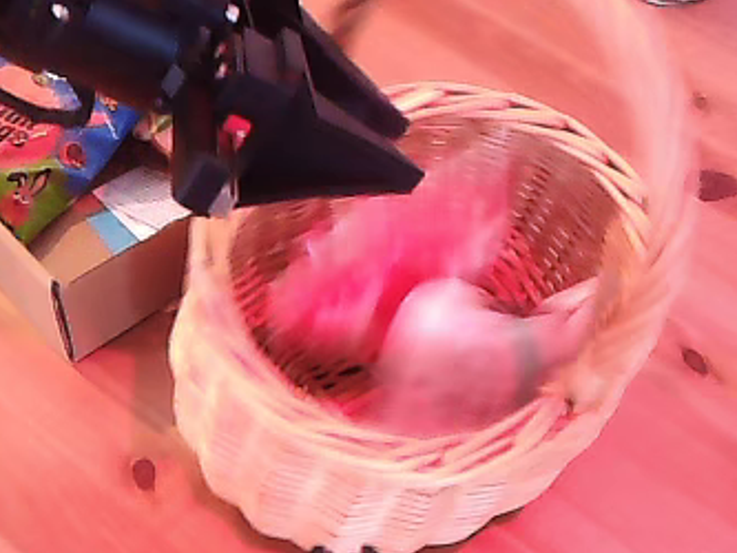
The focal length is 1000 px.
### From where this photo was taken, how far away is point (585, 113)? Give it in mm.
658 millimeters

### I want the one farther from the camera, point (673, 65) or point (523, 270).
point (673, 65)

### depth of point (246, 447)
Give it in mm.
369 millimeters

### Estimate the distance that separates point (195, 405) and point (180, 483). Give it in mm.
83 millimeters

